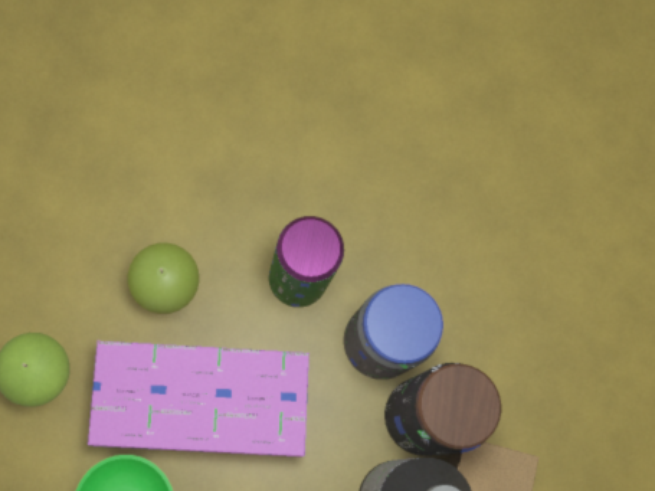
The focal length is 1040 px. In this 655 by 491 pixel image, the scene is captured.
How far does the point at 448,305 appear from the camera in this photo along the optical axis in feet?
3.096

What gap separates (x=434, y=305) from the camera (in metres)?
0.817

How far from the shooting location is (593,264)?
38.05 inches

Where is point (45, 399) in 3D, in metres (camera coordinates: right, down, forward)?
(-0.233, 0.127, 0.851)

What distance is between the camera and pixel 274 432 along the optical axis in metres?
0.865

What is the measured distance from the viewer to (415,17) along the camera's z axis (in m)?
1.001

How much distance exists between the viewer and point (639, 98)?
100.7cm

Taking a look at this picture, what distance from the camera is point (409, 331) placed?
0.811m

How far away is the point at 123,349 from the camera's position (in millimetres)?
866

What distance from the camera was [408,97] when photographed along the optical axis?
3.225 feet

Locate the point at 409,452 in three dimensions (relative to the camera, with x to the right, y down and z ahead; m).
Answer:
(0.071, 0.179, 0.905)
